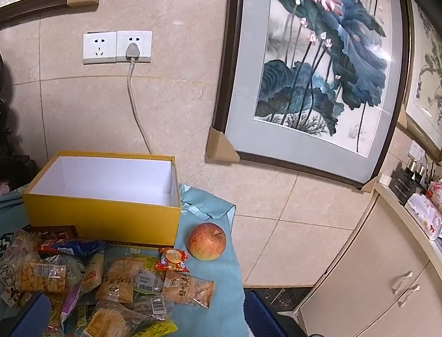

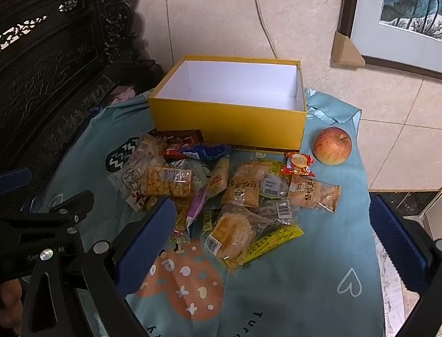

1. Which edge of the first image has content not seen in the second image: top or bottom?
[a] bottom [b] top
b
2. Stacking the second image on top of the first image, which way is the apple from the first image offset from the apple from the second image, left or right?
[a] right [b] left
b
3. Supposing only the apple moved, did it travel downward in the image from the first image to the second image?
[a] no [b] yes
a
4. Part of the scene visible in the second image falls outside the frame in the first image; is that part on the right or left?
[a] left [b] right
a
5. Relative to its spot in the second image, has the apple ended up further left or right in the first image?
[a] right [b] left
b
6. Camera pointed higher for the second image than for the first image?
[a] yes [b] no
b
